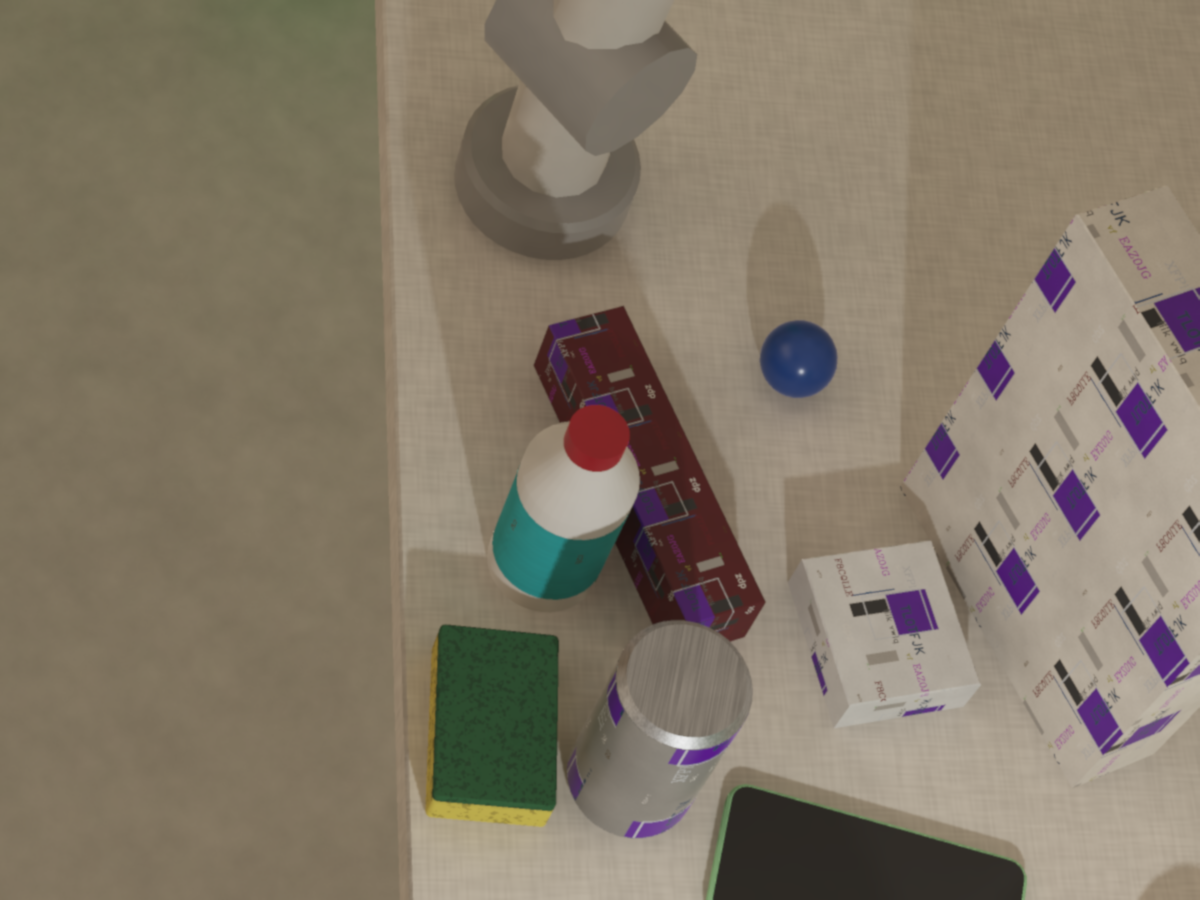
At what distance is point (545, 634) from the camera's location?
140.5cm

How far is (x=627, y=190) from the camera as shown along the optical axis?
1.54m

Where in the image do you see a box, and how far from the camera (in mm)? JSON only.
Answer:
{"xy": [883, 633], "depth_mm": 1444}

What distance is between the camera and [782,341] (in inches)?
59.44

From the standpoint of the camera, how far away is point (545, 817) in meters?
1.37

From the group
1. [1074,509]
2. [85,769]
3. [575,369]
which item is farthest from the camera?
[85,769]

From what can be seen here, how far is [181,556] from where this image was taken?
226.2cm

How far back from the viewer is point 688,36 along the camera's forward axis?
1.65 meters

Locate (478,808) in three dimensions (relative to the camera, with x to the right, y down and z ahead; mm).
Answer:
(-59, 175, 1360)

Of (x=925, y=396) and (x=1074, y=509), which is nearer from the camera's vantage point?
(x=1074, y=509)

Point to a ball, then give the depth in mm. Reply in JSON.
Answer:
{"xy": [798, 359], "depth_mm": 1505}

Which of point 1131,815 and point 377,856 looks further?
point 377,856

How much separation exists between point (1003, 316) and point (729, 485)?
8.28 inches

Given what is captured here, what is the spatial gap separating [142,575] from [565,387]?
85.6 centimetres

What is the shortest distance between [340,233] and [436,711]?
44.55 inches

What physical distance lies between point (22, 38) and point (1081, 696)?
4.557 ft

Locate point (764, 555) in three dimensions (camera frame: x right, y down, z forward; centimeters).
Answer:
(8.8, 5.6, 148.6)

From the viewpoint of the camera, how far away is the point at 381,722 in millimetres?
2229

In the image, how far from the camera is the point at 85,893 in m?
2.11
